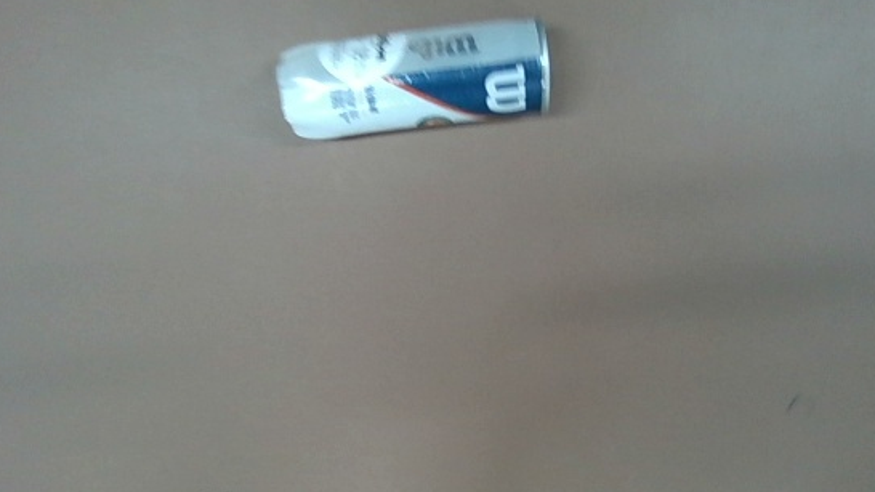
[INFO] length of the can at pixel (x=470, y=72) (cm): 21
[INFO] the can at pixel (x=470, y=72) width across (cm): 7
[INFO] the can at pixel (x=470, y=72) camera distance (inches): 19
